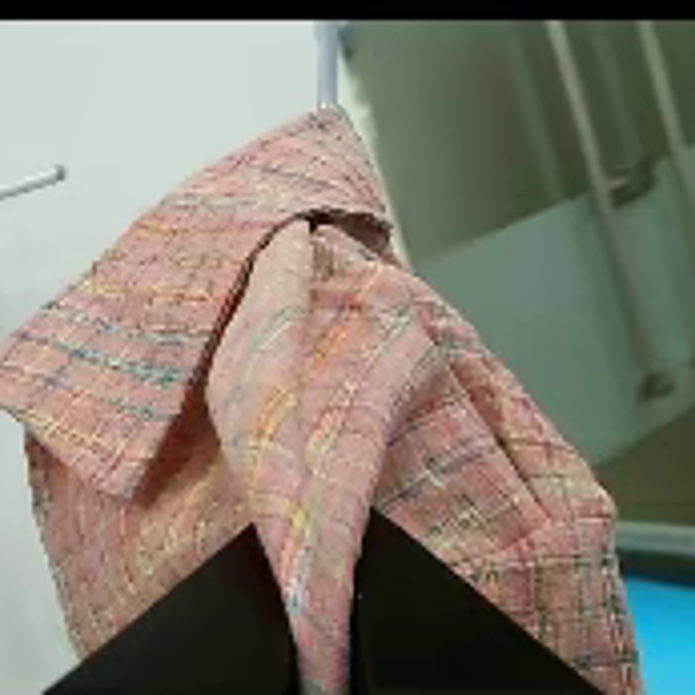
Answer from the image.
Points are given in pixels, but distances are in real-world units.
Let me check the distance from the point at <492, 78> to the point at <2, 206>. A rough figure will do.
621mm

Please report the distance between the lens and the point at <484, 62>. A rough figure will do.
1179mm

How far does the point at <2, 206> lie from the point of view of this shot? A rough figure will do.
914mm

Could you estimate how far the point at <492, 78> is from the camera? A rough figure will do.
1185mm

